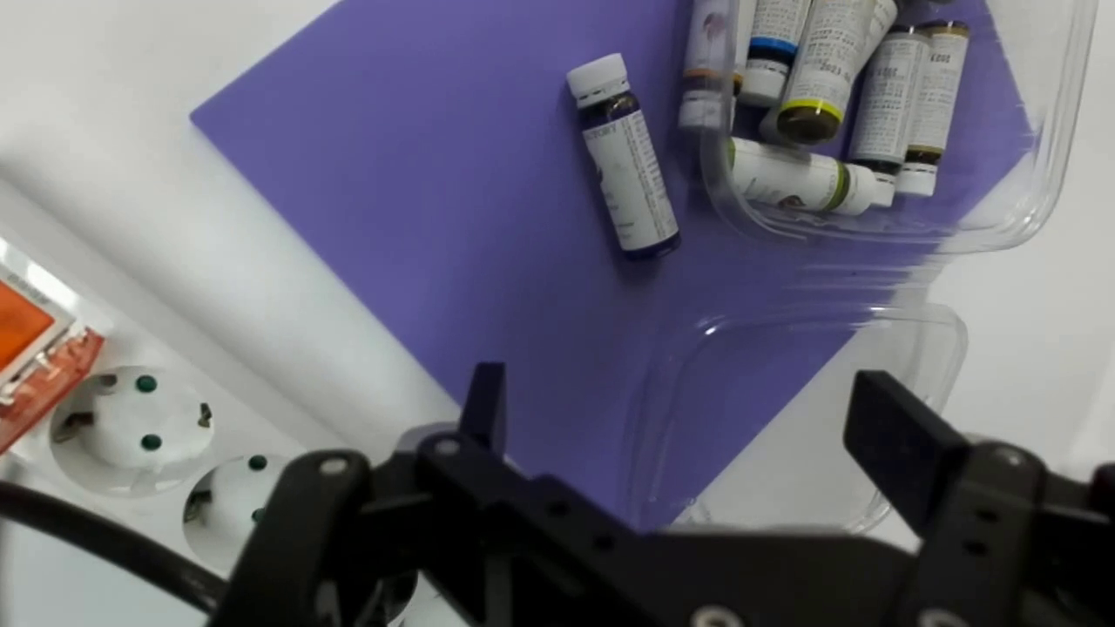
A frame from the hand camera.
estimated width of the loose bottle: 0.9 inches
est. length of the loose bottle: 3.0 inches
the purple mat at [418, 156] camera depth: 9.2 inches
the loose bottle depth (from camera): 9.4 inches
